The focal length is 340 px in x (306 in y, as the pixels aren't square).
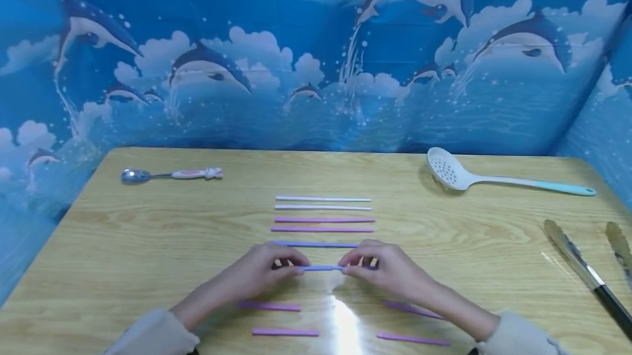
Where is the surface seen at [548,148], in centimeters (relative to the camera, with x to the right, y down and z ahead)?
(50.9, -7.4, 76.3)

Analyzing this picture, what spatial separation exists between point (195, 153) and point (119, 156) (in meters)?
0.16

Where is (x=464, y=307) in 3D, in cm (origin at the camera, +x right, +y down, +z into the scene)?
(16.6, 16.1, 40.2)

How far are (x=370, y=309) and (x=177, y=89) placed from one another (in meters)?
0.54

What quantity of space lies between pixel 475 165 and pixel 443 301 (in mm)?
377

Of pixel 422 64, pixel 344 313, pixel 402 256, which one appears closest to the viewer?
pixel 402 256

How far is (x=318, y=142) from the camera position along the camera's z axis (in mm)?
729

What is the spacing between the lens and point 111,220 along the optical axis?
57.5cm

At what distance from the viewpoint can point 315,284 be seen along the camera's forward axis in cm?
51.3

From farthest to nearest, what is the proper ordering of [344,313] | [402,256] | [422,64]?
1. [422,64]
2. [344,313]
3. [402,256]

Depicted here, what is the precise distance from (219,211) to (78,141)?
0.28m

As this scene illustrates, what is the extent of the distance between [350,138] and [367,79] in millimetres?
146

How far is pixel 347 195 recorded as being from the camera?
24.76 inches

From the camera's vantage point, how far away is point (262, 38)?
0.55 meters

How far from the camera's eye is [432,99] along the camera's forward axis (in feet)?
2.17

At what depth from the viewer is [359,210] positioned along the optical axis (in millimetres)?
610

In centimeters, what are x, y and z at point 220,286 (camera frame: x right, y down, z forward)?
(-11.3, 14.2, 40.3)

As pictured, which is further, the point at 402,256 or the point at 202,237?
the point at 202,237

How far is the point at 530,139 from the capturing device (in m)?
0.73

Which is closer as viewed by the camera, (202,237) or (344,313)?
(344,313)

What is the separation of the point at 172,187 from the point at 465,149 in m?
0.62

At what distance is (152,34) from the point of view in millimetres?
548

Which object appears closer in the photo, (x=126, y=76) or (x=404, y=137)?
(x=126, y=76)
